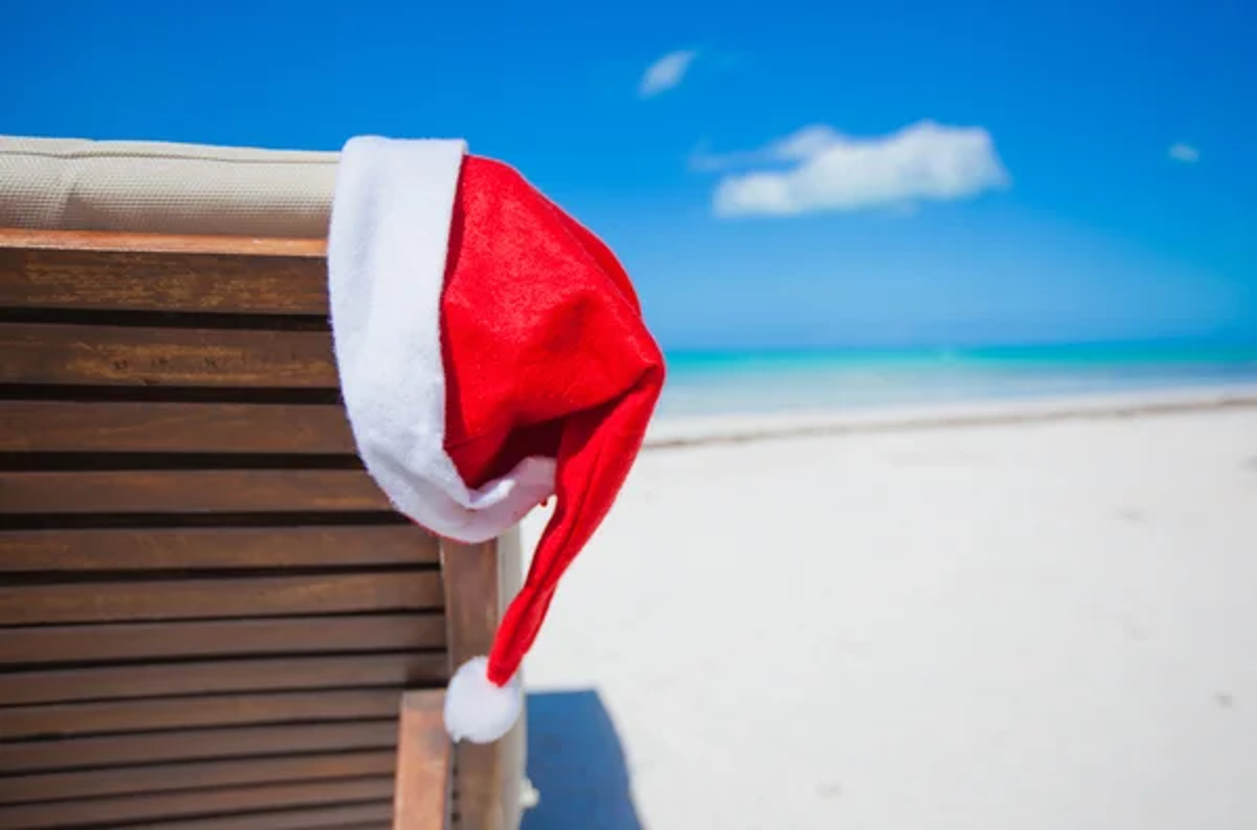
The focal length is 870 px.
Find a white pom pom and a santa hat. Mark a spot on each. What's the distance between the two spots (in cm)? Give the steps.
White pom pom: at (480, 705), depth ≈ 60.7 cm
Santa hat: at (482, 372), depth ≈ 49.3 cm
Gap across the image ≈ 22.7 cm
Depth gap = 60.7 − 49.3 = 11.4 cm
Total distance = √(gap across the image² + depth gap²) = √(22.7² + 11.4²) = 25.4 cm
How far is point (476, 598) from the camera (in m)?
0.605
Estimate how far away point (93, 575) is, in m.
0.586
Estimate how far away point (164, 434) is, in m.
0.538
